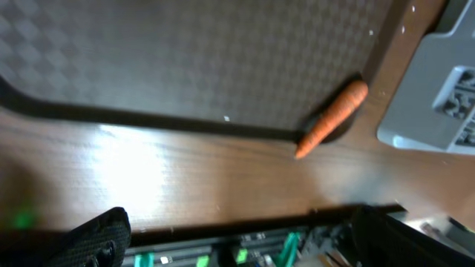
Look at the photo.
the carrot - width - 0.024 m.
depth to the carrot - 0.308 m.
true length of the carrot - 0.129 m.
